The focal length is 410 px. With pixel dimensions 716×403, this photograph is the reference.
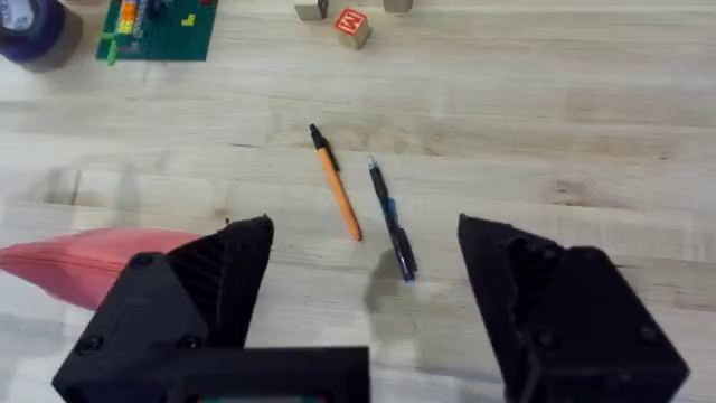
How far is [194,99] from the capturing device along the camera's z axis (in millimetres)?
518

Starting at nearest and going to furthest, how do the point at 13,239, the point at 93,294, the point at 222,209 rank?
the point at 93,294
the point at 222,209
the point at 13,239

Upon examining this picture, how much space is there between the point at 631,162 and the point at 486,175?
145 millimetres

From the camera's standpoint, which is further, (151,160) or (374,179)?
(151,160)

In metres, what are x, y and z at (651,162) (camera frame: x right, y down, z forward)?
(0.293, -0.033, 0.416)

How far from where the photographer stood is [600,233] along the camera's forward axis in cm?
40.8

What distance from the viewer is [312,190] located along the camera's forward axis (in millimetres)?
465

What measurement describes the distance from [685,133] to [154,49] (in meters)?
0.63

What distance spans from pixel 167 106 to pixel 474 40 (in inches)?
15.28

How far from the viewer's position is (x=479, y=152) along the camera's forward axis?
445mm

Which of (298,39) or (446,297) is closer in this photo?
(446,297)

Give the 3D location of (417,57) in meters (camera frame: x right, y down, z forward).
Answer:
(0.064, -0.163, 0.483)

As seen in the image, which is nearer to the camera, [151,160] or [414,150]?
[414,150]

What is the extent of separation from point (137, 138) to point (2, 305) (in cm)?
25.3

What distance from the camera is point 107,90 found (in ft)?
1.78

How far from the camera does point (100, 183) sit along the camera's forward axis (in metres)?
0.51

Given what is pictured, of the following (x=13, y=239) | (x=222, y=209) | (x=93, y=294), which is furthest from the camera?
(x=13, y=239)

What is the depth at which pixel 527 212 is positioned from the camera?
0.42 meters

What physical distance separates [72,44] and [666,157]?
741 mm

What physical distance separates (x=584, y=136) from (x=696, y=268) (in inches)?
6.36

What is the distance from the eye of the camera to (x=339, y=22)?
1.561 feet

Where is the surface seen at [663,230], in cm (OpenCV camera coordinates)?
(29.4, 3.4, 40.0)

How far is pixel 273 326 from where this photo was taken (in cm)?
43.7
